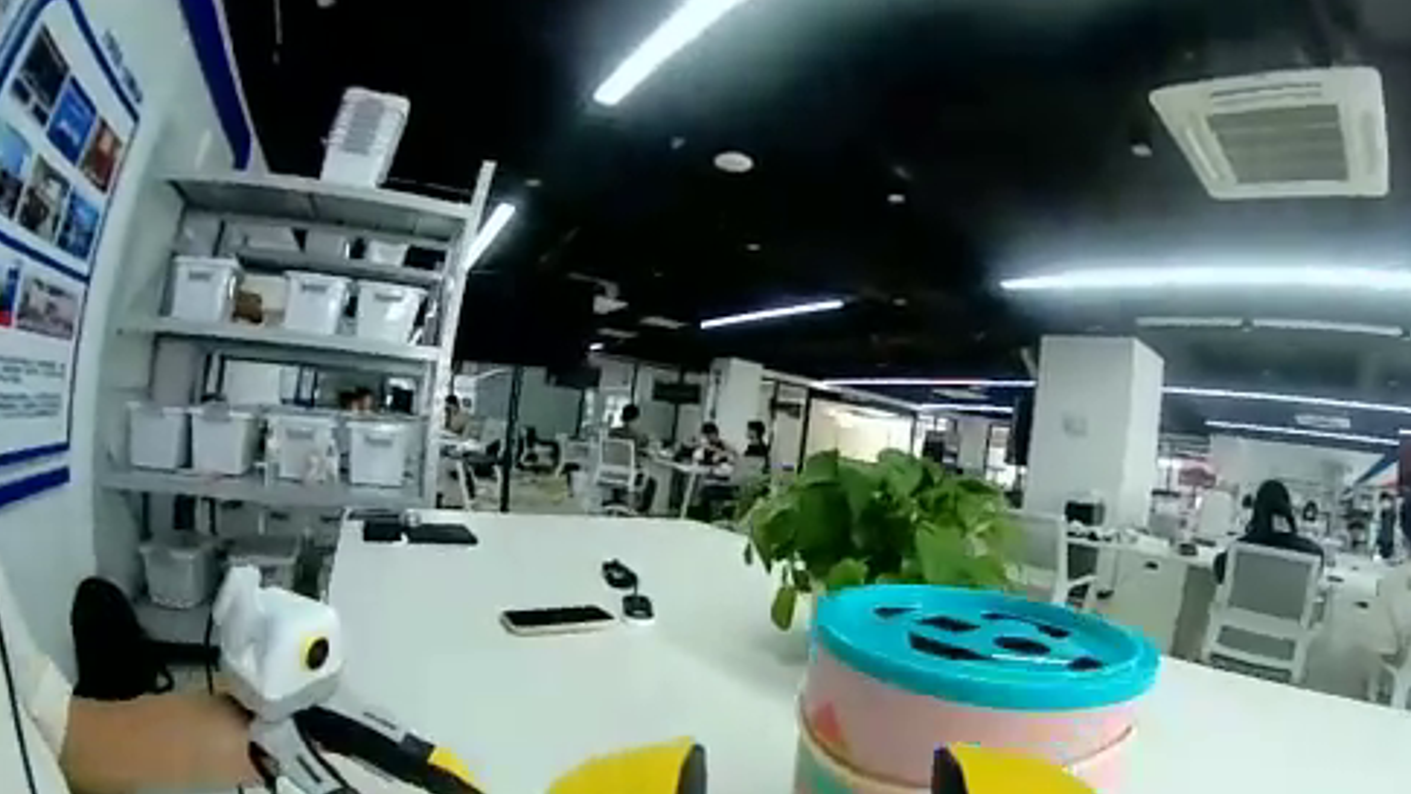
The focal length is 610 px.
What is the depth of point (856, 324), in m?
5.48
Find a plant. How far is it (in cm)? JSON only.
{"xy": [853, 522], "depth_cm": 69.7}
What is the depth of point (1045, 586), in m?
2.99
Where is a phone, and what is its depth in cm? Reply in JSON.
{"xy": [525, 620], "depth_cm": 77.1}
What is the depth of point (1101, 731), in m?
0.24
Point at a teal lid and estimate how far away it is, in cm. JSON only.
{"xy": [1048, 638], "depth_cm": 33.2}
